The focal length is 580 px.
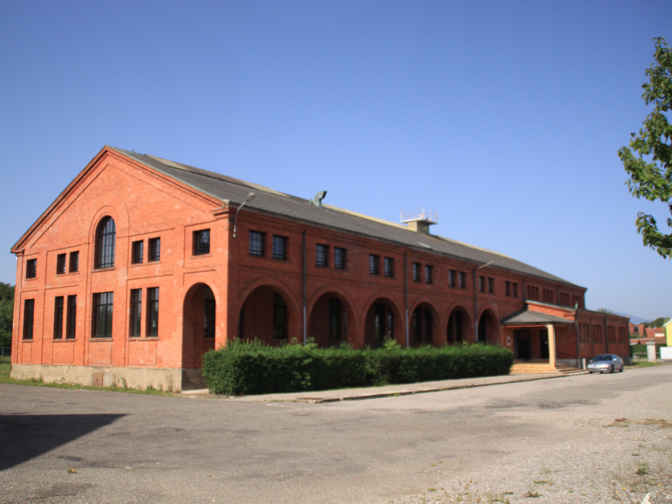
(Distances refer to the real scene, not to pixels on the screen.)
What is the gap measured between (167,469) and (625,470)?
619cm

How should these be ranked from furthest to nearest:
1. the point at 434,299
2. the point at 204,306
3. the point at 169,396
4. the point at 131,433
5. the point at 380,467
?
the point at 434,299 → the point at 204,306 → the point at 169,396 → the point at 131,433 → the point at 380,467

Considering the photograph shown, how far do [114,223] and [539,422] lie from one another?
2176cm

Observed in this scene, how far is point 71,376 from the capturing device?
27.7m

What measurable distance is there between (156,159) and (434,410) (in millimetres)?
20298

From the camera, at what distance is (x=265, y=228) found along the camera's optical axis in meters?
25.0

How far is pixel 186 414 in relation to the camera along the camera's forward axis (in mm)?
14273

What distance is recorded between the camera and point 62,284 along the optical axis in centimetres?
2946

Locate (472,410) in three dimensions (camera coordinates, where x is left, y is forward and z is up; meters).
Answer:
(-3.78, 16.25, -4.38)

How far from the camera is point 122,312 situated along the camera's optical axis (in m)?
26.3

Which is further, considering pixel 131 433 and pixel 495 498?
pixel 131 433

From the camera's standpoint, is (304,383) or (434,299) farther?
(434,299)

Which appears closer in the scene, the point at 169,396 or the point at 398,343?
the point at 169,396

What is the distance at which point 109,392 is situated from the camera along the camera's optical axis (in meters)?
22.3

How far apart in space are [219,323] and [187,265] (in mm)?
3101

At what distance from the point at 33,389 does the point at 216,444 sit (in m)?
17.0

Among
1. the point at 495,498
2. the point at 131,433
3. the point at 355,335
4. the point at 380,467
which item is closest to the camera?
the point at 495,498

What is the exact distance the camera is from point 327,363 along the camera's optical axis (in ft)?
75.6

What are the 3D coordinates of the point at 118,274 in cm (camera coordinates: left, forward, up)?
(1013, 2685, -104)

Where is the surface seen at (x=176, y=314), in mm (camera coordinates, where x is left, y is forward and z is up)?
(6618, 24034, -2608)

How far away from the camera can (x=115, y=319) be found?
26518mm

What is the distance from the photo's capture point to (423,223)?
50628 millimetres

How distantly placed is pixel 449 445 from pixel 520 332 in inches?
1604
